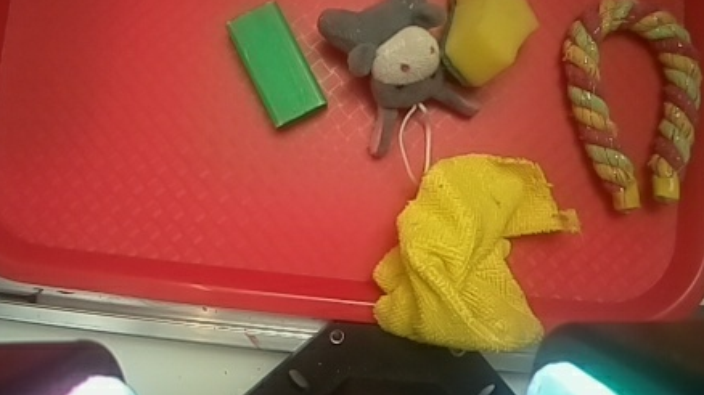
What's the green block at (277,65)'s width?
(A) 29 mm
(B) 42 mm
(A) 29 mm

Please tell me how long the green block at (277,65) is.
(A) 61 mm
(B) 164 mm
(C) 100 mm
(A) 61 mm

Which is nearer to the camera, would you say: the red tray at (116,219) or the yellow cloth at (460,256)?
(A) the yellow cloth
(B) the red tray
(A) the yellow cloth

